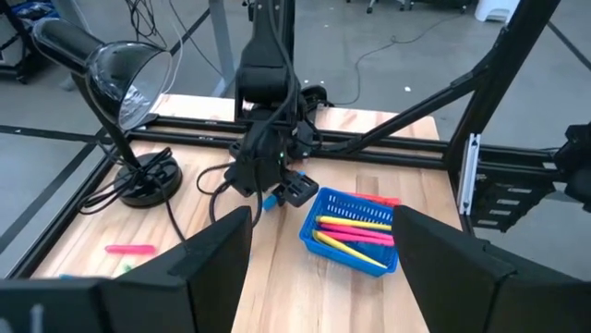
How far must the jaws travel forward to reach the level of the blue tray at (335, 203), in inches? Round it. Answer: The blue tray at (335, 203): 15 inches.
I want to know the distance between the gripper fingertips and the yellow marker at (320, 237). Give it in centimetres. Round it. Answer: Something like 41 centimetres.
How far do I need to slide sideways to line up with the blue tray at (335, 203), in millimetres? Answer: Best guess: 57 millimetres right.
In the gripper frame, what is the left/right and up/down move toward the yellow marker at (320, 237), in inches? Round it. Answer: Move 1 inch right and 9 inches down.
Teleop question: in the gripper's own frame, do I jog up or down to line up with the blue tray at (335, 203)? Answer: It's down.
